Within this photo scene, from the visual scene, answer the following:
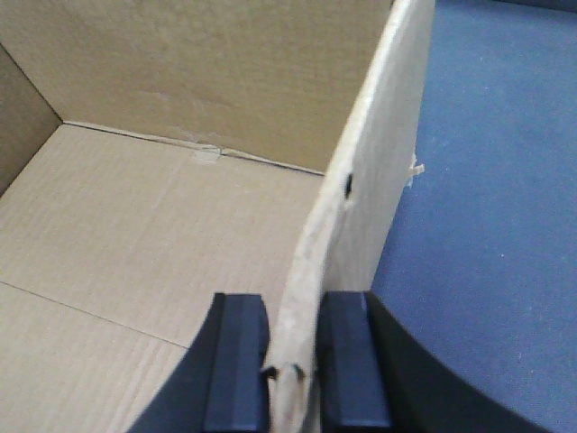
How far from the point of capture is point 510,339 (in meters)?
0.41

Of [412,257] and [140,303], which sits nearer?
[140,303]

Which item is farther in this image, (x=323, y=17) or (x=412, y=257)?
(x=412, y=257)

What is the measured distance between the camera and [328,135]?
307mm

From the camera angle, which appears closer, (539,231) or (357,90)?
(357,90)

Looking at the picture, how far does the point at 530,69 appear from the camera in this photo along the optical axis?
2.042 ft

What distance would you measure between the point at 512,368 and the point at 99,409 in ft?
1.10

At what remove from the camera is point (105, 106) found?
370mm

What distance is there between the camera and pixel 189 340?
11.01 inches

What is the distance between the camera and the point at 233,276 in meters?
0.30

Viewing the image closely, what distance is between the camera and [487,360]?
404 millimetres

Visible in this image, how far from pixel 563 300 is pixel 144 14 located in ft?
1.42

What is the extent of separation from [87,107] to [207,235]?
161mm

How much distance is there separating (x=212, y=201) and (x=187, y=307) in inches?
3.36

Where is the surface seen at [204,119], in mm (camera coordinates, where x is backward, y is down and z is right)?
(-341, -63, -64)

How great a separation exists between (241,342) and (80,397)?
23.5cm

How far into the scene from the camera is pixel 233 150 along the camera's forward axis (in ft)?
1.19

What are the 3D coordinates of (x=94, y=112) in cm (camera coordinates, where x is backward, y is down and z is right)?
(-38.4, -7.6, -16.5)

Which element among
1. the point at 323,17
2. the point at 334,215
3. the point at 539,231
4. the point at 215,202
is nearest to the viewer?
the point at 334,215

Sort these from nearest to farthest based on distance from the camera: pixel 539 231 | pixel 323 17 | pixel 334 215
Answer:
pixel 334 215 → pixel 323 17 → pixel 539 231

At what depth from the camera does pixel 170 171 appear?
36.2 cm

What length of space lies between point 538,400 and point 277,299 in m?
0.26

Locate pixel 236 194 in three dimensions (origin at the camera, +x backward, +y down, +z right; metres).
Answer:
(-0.347, -0.006, -0.040)
